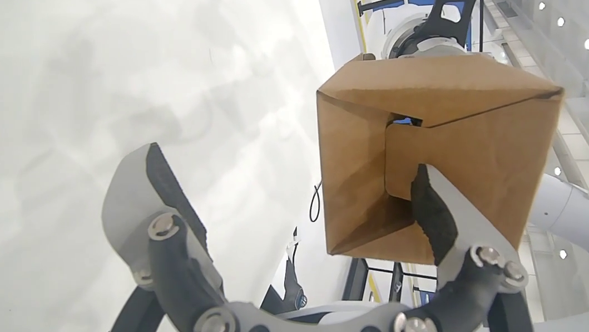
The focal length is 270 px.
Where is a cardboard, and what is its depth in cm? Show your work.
Position in the image: (490, 116)
Endpoints: (321, 161), (546, 158)
Size in the image = √((546 - 321)² + (161 - 158)²) = 225 px
Physical size ≈ 9.7 cm
Distance = focal length · physical size / size in the image = 270 · 9.7 / 225 = 11.6 cm
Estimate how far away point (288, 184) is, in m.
0.431
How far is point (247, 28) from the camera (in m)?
0.337
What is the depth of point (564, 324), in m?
0.315
